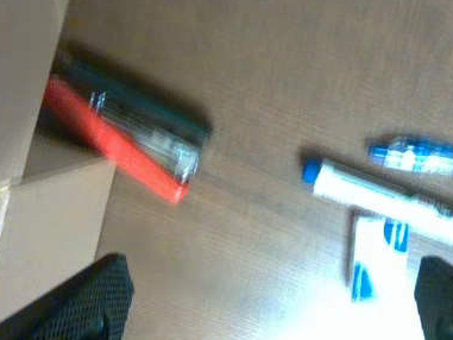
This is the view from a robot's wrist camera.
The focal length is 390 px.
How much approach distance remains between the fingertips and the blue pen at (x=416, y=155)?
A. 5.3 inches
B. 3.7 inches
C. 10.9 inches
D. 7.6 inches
A
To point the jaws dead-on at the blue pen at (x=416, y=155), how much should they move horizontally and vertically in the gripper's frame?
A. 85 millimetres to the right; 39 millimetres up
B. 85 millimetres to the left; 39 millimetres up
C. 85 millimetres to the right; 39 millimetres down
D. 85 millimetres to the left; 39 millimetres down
C
